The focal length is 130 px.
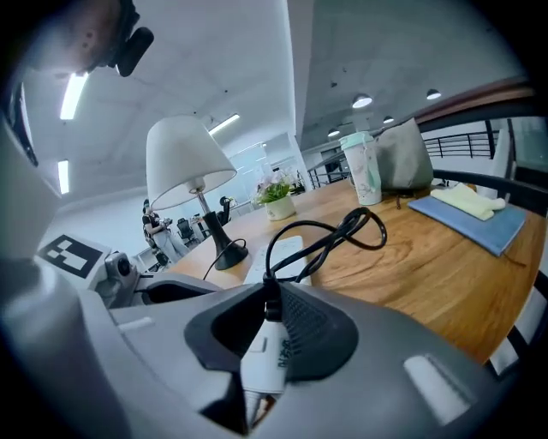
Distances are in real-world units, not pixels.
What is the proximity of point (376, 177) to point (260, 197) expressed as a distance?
368 millimetres

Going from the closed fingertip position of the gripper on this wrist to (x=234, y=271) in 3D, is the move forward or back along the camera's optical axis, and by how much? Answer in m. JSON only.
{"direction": "forward", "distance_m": 0.160}

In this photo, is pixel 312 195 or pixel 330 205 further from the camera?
pixel 312 195

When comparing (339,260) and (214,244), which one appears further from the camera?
(214,244)

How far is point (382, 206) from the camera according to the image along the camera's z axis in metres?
0.273

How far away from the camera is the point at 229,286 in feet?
0.715

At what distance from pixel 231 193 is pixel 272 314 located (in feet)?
15.126

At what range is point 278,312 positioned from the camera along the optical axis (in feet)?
0.330

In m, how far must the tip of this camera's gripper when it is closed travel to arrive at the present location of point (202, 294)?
0.075

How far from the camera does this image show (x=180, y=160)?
0.600 ft

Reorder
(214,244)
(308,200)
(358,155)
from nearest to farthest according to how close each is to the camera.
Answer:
(358,155), (214,244), (308,200)

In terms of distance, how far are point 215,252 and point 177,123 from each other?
1.294ft

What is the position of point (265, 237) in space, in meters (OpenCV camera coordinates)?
(-0.026, 0.056, 0.385)

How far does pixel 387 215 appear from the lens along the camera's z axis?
0.742 feet

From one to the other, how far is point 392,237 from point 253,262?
23.5 centimetres

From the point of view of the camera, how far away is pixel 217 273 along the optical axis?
0.284 m

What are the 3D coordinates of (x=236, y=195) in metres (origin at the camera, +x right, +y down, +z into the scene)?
(-1.275, -0.834, 4.356)

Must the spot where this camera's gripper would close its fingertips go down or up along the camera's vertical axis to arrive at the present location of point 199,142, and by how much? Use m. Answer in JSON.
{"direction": "up", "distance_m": 0.198}

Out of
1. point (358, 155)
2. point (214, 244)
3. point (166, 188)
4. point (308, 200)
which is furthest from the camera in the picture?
point (308, 200)

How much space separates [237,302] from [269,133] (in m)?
4.443

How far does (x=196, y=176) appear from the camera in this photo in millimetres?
191

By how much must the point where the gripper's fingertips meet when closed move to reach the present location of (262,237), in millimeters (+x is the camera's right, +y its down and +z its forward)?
(-27, 5, 287)

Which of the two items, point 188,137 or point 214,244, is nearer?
point 188,137

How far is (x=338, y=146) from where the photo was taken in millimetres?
4745

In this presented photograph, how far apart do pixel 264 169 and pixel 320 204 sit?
3.987 metres

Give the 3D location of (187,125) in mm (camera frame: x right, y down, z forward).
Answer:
(-171, -187, 198)

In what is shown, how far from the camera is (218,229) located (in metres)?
0.302
